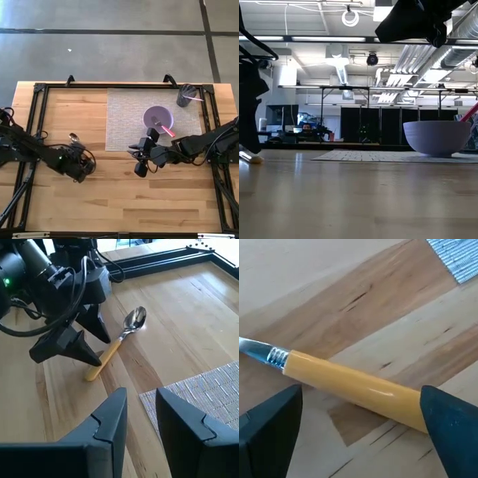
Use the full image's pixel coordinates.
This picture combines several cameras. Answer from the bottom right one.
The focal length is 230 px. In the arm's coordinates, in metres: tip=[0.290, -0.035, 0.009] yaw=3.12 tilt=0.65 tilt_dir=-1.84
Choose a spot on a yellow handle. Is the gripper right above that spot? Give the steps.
Yellow handle: at (351, 387)
Spot straight below the gripper: (365, 397)
Error right in the picture ≈ -0.007 m
Error up in the picture ≈ 0.005 m
Picture right, in the arm's axes = (cos(yaw), sin(yaw)) = (cos(3.12), sin(3.12)) = (-1.000, 0.022)
Picture up, in the arm's axes = (-sin(yaw), cos(yaw)) = (-0.022, -1.000)
Move = error right · picture right + error up · picture up = -0.007 · (-1.000, 0.022) + 0.005 · (-0.022, -1.000) = (0.007, -0.005) m
New position = tip + move = (0.290, -0.035) + (0.007, -0.005) = (0.297, -0.040) m
Length of the move = √(0.007² + (-0.005)²) = 0.009 m
Lined up (within 0.02 m)? 0.009 < 0.02, so yes
